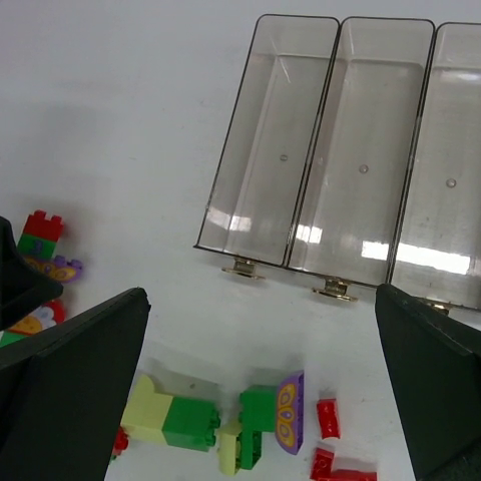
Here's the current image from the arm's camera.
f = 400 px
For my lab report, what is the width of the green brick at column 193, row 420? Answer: About 4.4 centimeters.
